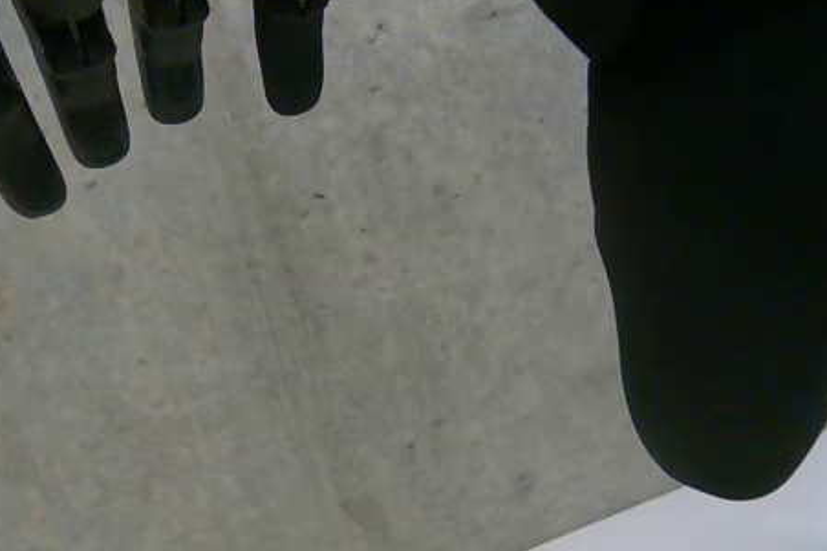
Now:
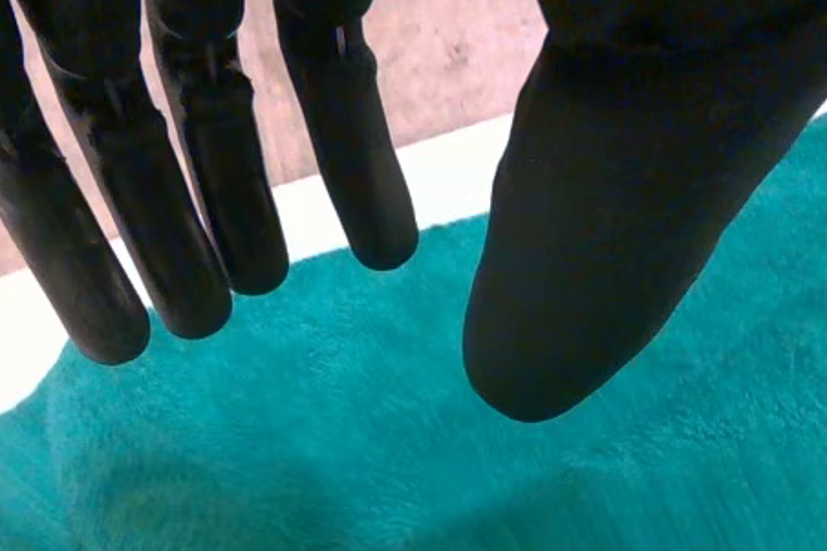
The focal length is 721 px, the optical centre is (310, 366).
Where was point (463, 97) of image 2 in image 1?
[532, 518]
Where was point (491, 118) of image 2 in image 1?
[561, 532]
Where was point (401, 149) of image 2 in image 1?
out of view
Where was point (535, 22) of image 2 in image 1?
[594, 446]
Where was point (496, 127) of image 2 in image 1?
[566, 549]
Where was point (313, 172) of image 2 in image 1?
out of view
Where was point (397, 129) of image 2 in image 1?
out of view
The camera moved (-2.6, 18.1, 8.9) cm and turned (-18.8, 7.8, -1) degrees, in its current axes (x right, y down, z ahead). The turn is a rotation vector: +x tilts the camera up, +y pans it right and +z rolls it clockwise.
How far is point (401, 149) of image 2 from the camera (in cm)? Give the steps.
In image 1: out of view, so can't triangulate
Depth ≈ 73.3 cm
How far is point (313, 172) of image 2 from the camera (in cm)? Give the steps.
In image 1: out of view, so can't triangulate
Depth ≈ 71.0 cm
